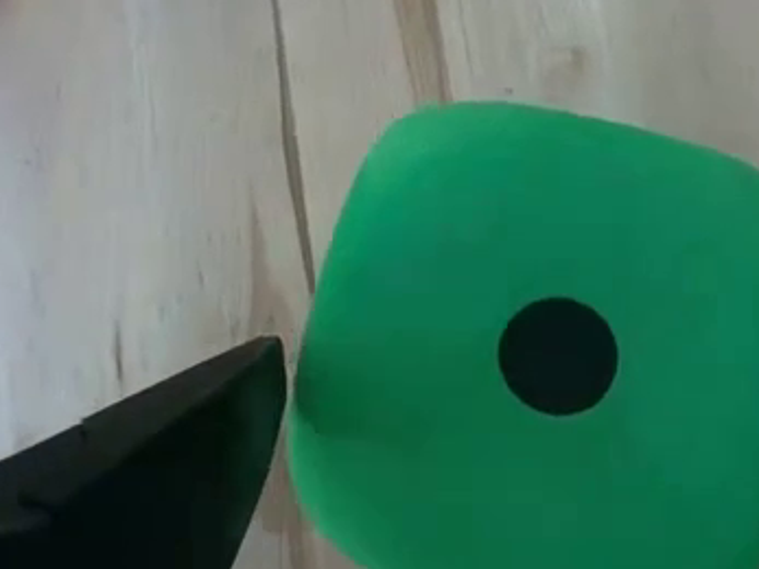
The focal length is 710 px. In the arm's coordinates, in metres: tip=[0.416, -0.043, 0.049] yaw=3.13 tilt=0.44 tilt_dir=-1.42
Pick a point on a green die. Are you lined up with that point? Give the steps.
Green die: pixel (547, 440)
Spot straight below the gripper: (544, 361)
Gap right in the image ≈ 0.000 m
Gap up in the image ≈ -0.010 m
Image right, in the arm's axes = (cos(yaw), sin(yaw)) = (cos(3.13), sin(3.13)) = (-1.000, 0.012)
Image up, in the arm's axes = (-sin(yaw), cos(yaw)) = (-0.012, -1.000)
Move = gap right × image right + gap up × image up = 0.000 × (-1.000, 0.012) + (-0.010) × (-0.012, -1.000) = (0.000, 0.010) m
Goal = tip + move = (0.416, -0.043) + (0.000, 0.010) = (0.416, -0.033) m
Distance to move = √(0.000² + 0.010²) = 0.010 m
Lined up (within 0.02 m)? 0.010 < 0.02, so yes
